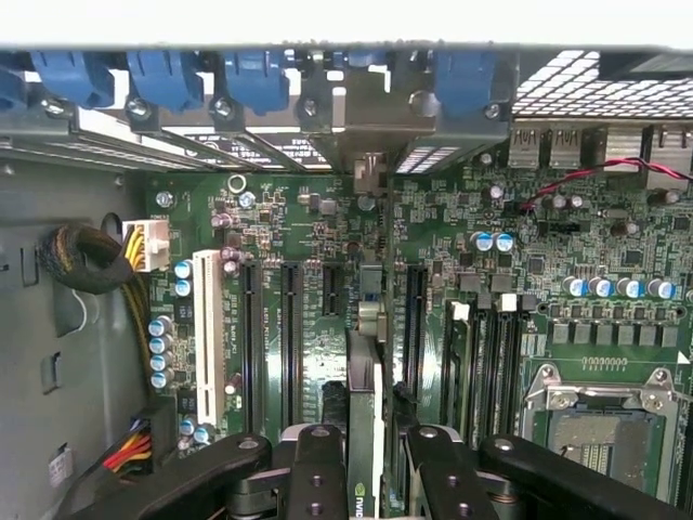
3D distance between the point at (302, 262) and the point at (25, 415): 0.124 meters.
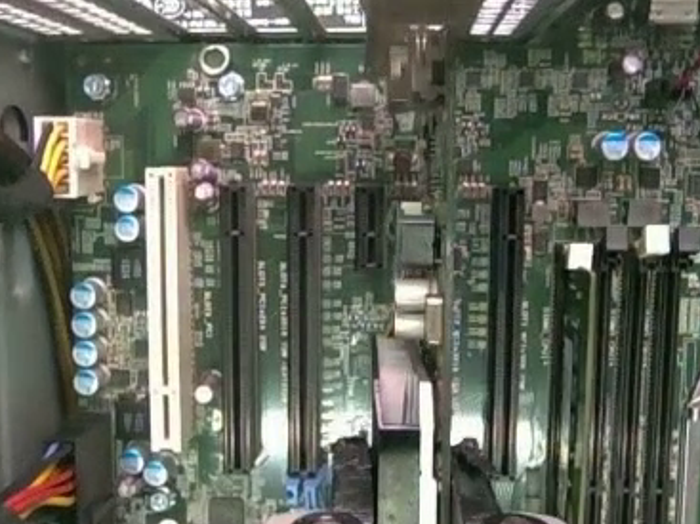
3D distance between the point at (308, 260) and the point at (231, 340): 0.035 meters.
